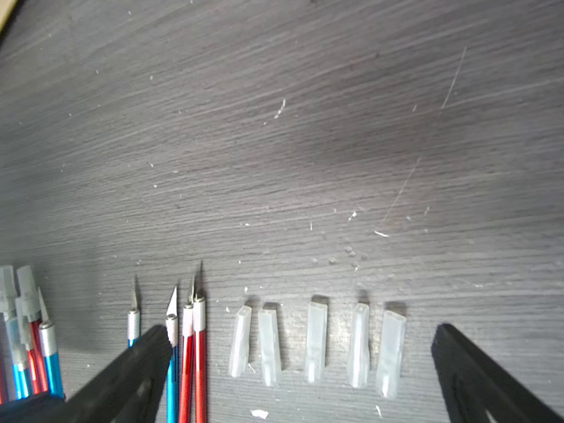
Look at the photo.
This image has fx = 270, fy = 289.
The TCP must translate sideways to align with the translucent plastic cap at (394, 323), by 1.9 inches right.
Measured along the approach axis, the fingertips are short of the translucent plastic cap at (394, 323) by 1.6 inches.
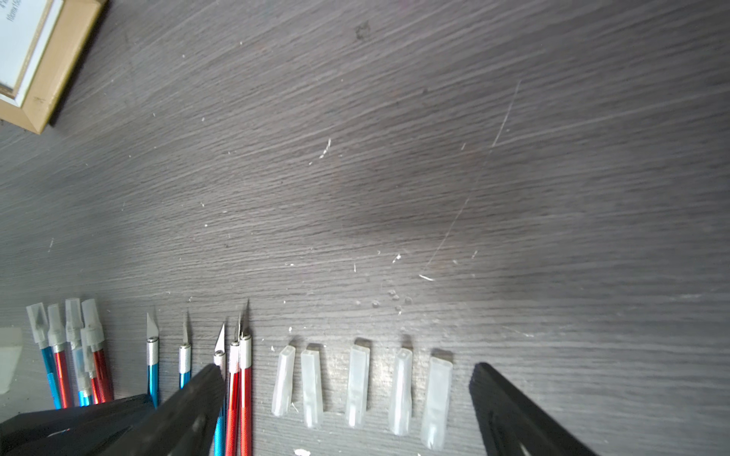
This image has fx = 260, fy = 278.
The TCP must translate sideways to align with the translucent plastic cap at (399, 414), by 1.0 inches right.
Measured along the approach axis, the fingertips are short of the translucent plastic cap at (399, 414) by 0.9 inches.
